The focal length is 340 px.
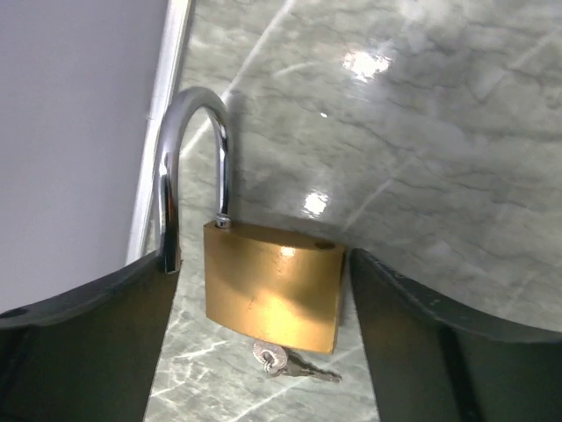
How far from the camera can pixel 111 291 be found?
0.092 meters

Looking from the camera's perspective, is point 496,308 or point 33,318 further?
point 496,308

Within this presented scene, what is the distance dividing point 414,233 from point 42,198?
167 mm

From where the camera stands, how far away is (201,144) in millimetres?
160

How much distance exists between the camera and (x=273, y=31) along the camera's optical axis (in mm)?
134

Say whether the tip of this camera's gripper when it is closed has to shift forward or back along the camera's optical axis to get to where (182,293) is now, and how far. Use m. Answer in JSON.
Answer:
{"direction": "forward", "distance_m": 0.045}

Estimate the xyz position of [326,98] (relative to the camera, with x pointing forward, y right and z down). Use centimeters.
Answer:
(13.6, 1.8, -4.5)

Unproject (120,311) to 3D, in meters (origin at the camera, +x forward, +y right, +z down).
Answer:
(0.095, -0.044, 0.027)

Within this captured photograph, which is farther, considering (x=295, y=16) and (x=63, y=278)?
(x=63, y=278)

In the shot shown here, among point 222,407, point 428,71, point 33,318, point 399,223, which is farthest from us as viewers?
point 222,407

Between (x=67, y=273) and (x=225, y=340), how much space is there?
3.85 inches

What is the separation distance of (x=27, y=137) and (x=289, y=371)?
0.546ft

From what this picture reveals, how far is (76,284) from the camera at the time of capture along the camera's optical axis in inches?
8.05

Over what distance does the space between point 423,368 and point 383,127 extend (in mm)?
88

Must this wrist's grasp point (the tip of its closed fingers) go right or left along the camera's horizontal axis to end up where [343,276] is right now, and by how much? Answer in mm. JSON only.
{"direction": "right", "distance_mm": 35}

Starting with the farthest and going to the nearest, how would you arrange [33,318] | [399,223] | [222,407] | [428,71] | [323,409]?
[222,407]
[323,409]
[399,223]
[428,71]
[33,318]

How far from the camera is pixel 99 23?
0.144 m

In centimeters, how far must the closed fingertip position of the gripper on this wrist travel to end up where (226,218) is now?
2.7

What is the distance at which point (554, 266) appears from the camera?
0.418 ft

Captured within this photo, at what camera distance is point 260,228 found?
16.0 cm

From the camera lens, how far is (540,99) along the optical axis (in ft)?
0.371

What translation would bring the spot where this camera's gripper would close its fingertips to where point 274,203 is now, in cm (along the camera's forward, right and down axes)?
(0.8, 0.3, -2.2)

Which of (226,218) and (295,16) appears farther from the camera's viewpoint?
(226,218)

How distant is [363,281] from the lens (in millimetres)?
131

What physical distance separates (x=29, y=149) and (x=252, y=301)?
0.114 metres

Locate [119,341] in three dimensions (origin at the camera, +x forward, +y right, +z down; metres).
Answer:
(0.095, -0.045, 0.036)

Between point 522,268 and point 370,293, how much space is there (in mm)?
63
